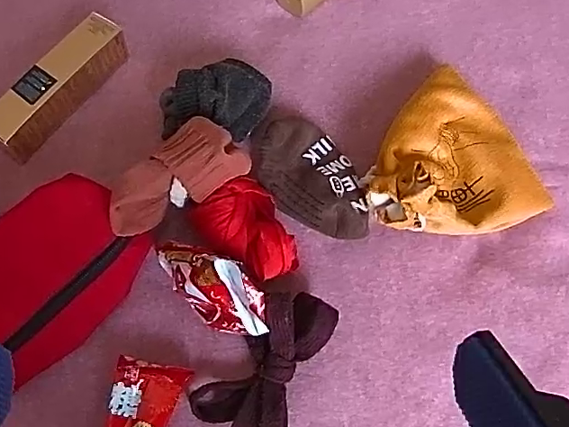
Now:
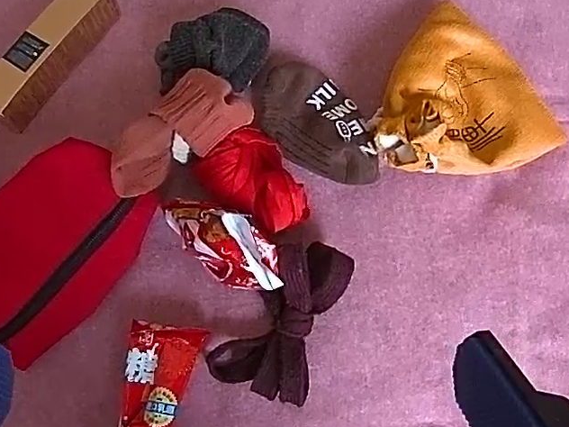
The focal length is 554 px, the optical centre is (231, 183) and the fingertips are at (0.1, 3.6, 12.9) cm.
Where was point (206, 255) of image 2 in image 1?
[196, 297]
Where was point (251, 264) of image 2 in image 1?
[239, 309]
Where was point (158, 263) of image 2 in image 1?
[149, 302]
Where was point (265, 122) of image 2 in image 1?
[261, 173]
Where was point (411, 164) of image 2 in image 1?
[400, 222]
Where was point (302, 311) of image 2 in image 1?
[285, 358]
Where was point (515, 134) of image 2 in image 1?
[503, 198]
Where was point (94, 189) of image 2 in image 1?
[91, 225]
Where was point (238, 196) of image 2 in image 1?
[230, 243]
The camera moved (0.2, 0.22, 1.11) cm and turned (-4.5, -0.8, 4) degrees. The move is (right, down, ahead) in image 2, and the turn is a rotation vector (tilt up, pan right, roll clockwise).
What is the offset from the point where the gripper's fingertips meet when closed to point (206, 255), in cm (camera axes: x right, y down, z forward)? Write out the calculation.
In image 1: (196, 297)
Lens distortion: small
Without the rotation = (196, 297) rotated by (4.5, 0.8, -4) degrees = (211, 254)
Shift in x = 211 - 206 = 5 px, too small to triangulate
Depth by eye: about 30.9 cm
Right of the camera = (x - centre x) * depth / focal length = (206 - 231) * 30.9 / 554 = -1.4 cm
Down from the camera = (y - centre y) * depth / focal length = (255 - 183) * 30.9 / 554 = 4.0 cm
From the fingertips = (right, down, depth) - fingertips = (-1.4, 4.0, 30.9) - (0.1, 3.6, 12.9) = (-1.5, 0.4, 18.0) cm
Between the fingers? no
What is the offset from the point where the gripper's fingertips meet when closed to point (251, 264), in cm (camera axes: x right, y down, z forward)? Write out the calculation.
In image 1: (239, 309)
Lens distortion: small
Without the rotation = (239, 309) rotated by (4.5, 0.8, -4) degrees = (254, 263)
Shift in x = 254 - 251 = 3 px, too small to triangulate
Depth by eye: about 29.7 cm
Right of the camera = (x - centre x) * depth / focal length = (251 - 231) * 29.7 / 554 = 1.1 cm
Down from the camera = (y - centre y) * depth / focal length = (264 - 183) * 29.7 / 554 = 4.3 cm
From the fingertips = (right, down, depth) - fingertips = (1.1, 4.3, 29.7) - (0.1, 3.6, 12.9) = (1.0, 0.7, 16.8) cm
Between the fingers? no
